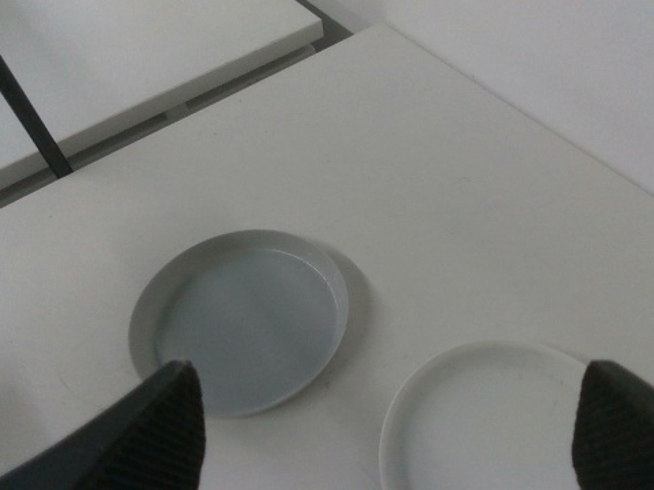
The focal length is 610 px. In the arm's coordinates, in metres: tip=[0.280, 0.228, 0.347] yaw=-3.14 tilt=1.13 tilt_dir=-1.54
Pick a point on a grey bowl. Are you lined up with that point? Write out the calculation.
Grey bowl: at (241, 320)
Spot straight below the gripper: below the picture
Error right in the picture ~ -0.126 m
Error up in the picture ~ 0.265 m
Picture right, in the arm's axes = (cos(yaw), sin(yaw)) = (cos(-3.14), sin(-3.14)) = (-1.000, -0.002)
Picture up, in the arm's axes = (-sin(yaw), cos(yaw)) = (0.002, -1.000)
Move = error right * picture right + error up * picture up = -0.126 * (-1.000, -0.002) + 0.265 * (0.002, -1.000) = (0.127, -0.265) m
Target = tip + move = (0.280, 0.228) + (0.127, -0.265) = (0.407, -0.037) m
Distance to move = sqrt(0.127**2 + (-0.265)**2) = 0.294 m
Lined up (within 0.02 m)? 0.294 >= 0.02, so no
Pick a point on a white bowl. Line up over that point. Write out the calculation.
White bowl: at (493, 422)
Spot straight below the gripper: below the picture
Error right in the picture ~ 0.074 m
Error up in the picture ~ 0.170 m
Picture right, in the arm's axes = (cos(yaw), sin(yaw)) = (cos(-3.14), sin(-3.14)) = (-1.000, -0.002)
Picture up, in the arm's axes = (-sin(yaw), cos(yaw)) = (0.002, -1.000)
Move = error right * picture right + error up * picture up = 0.074 * (-1.000, -0.002) + 0.170 * (0.002, -1.000) = (-0.074, -0.170) m
Target = tip + move = (0.280, 0.228) + (-0.074, -0.170) = (0.206, 0.058) m
Distance to move = sqrt((-0.074)**2 + (-0.170)**2) = 0.185 m
Lined up to begin with (within 0.02 m)? 0.185 >= 0.02, so no
